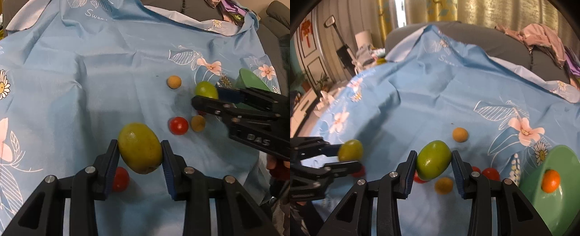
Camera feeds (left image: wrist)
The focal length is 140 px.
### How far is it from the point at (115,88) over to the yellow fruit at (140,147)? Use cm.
15.0 centimeters

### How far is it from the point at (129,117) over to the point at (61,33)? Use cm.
29.3 centimeters

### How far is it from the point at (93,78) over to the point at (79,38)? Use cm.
14.6 centimeters

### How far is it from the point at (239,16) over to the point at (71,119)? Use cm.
88.6 centimeters

